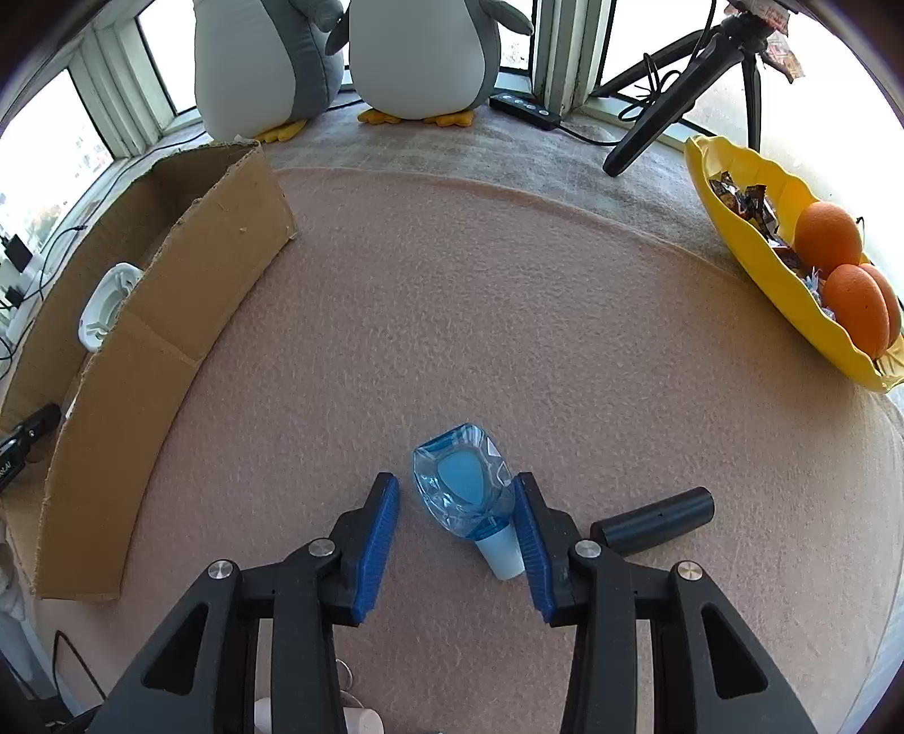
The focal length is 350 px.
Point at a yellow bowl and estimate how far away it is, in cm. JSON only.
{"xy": [701, 154], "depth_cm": 12.3}
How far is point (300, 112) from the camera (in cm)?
22.9
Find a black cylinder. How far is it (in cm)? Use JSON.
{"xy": [635, 531], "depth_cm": 10.5}
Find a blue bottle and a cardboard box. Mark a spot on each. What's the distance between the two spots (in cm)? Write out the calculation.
Blue bottle: at (463, 477), depth ≈ 11.0 cm
Cardboard box: at (205, 220), depth ≈ 11.1 cm
Gap across the image ≈ 15.2 cm
Depth gap = 11.1 - 11.0 = 0.1 cm
Straight-line distance = sqrt(gap across the image^2 + depth gap^2) = sqrt(15.2^2 + 0.1^2) = 15.2 cm
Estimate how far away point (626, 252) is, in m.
0.170
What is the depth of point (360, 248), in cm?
17.3
